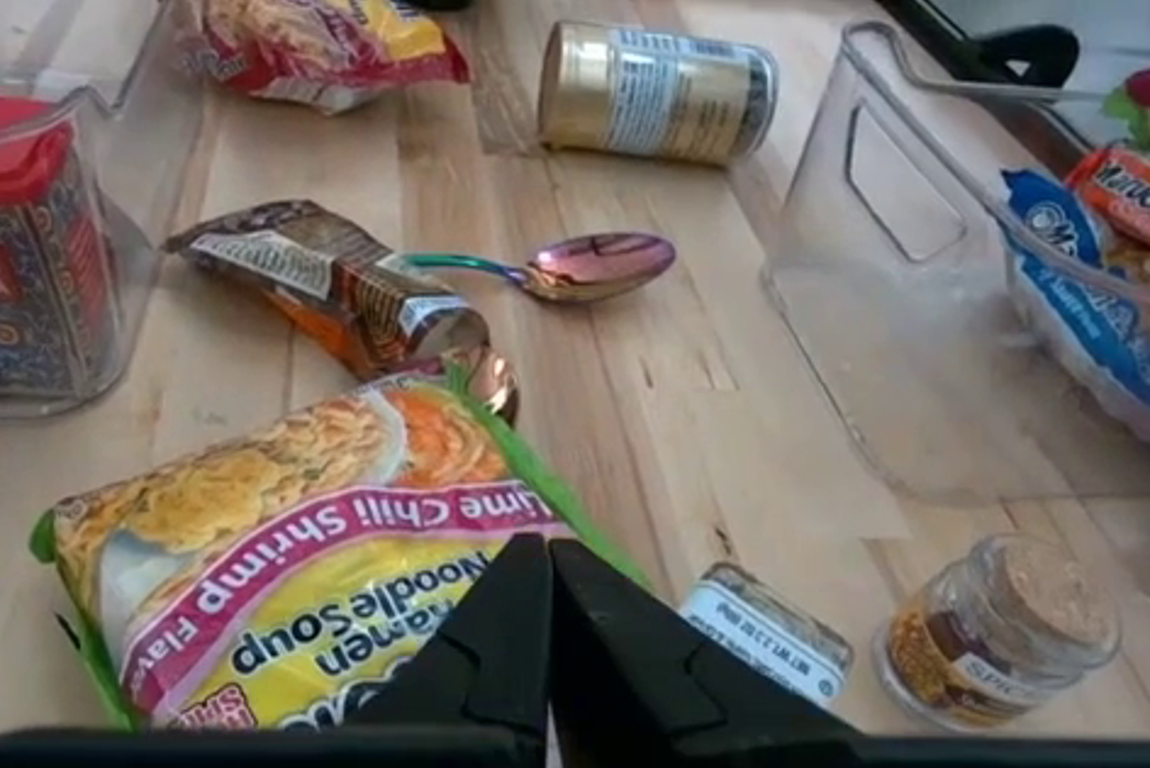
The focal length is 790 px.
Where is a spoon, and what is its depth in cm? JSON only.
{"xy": [590, 269], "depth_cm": 32.6}
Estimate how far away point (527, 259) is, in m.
0.354
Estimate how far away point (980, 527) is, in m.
0.286
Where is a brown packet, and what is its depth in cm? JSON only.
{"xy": [386, 318], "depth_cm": 27.3}
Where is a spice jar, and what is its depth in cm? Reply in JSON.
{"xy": [997, 637], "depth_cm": 20.5}
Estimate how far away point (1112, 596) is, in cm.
27.4
